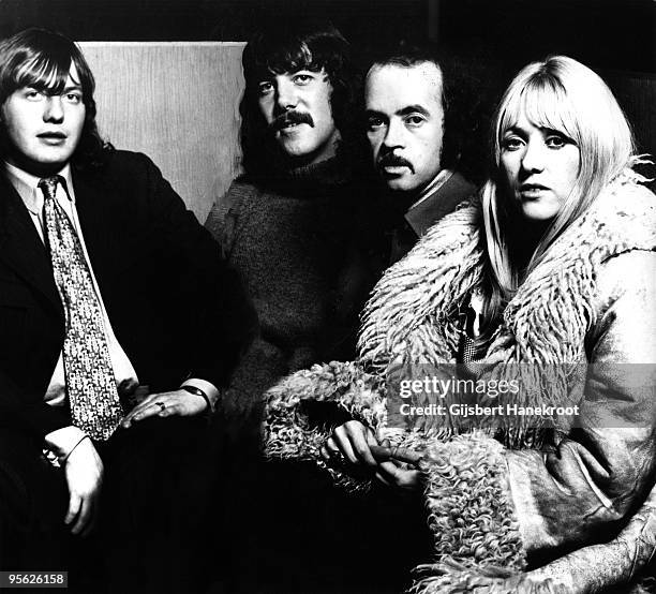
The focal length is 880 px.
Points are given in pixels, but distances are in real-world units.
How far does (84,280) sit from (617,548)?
1246 mm

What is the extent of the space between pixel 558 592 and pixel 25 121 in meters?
1.48

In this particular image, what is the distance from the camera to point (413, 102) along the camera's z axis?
6.15 ft

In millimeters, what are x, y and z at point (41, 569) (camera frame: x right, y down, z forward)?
(-616, 586, 1895)

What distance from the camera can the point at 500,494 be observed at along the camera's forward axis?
5.73 ft

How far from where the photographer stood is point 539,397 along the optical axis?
180 cm

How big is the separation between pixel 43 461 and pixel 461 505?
2.89 feet

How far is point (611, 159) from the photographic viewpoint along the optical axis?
70.6 inches

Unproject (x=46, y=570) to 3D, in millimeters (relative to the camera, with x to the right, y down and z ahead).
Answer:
(-604, 588, 1894)

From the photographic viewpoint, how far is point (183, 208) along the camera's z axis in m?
1.95

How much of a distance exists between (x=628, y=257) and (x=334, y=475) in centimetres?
75

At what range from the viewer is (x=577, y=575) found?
1.74 meters

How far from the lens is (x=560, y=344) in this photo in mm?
1772

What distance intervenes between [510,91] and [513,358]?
56 centimetres

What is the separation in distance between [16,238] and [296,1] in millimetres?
797

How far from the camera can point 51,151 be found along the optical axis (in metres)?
1.92

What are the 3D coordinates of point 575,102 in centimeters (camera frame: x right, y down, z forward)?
(50, -39, 179)

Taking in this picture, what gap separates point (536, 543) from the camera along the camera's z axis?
175 centimetres
